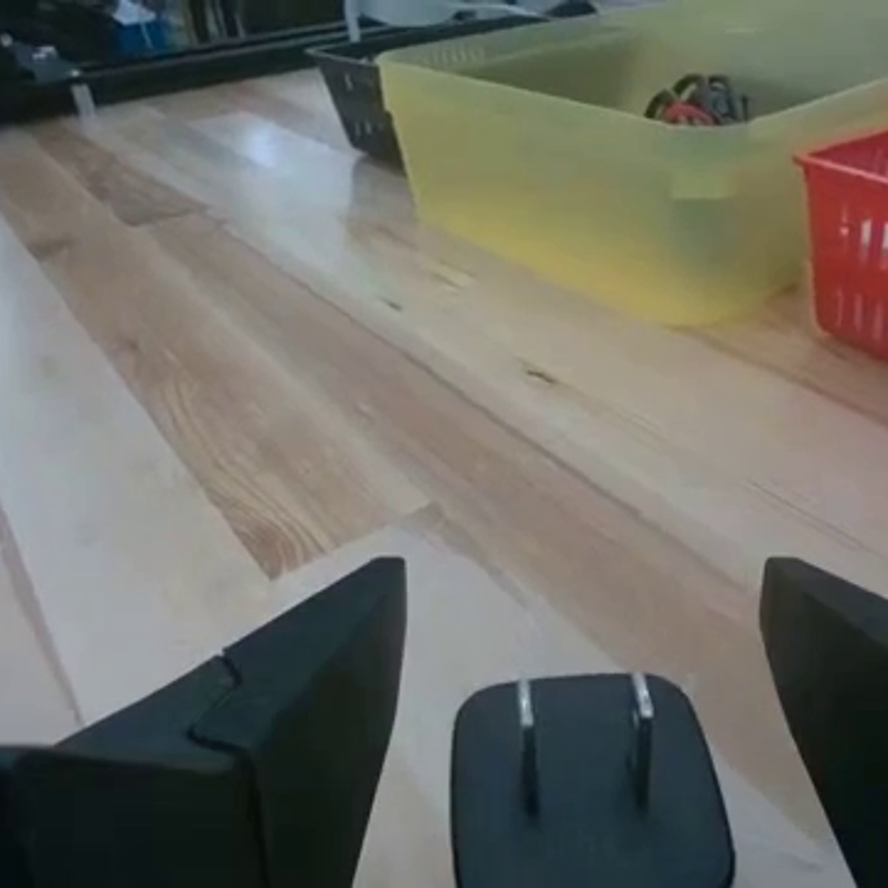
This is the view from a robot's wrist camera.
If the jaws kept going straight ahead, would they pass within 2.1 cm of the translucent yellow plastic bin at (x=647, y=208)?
no

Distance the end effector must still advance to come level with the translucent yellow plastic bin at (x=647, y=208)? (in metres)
0.165 m

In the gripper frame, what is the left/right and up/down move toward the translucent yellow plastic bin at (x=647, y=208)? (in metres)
right 0.031 m, then up 0.038 m

